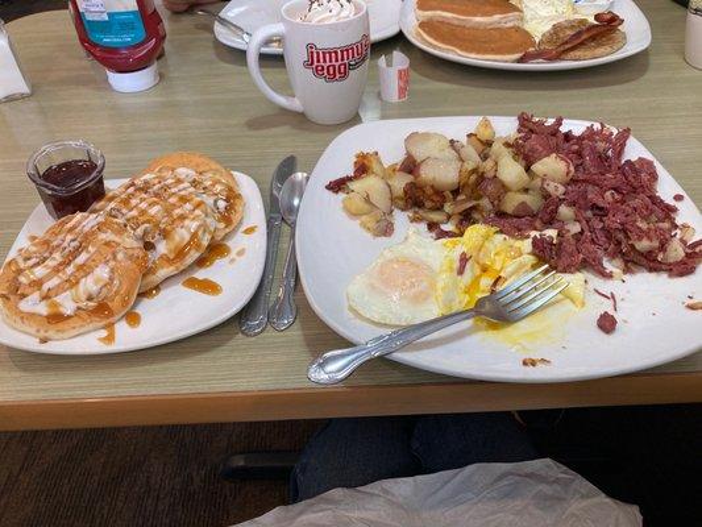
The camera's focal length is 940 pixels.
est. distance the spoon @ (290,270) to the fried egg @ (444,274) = 12.0 centimetres
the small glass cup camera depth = 77.0 centimetres
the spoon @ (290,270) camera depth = 71.7 centimetres
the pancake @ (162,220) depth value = 70.9 centimetres
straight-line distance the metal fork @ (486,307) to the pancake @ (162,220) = 25.1 centimetres
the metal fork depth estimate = 64.9 centimetres
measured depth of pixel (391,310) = 65.5 centimetres
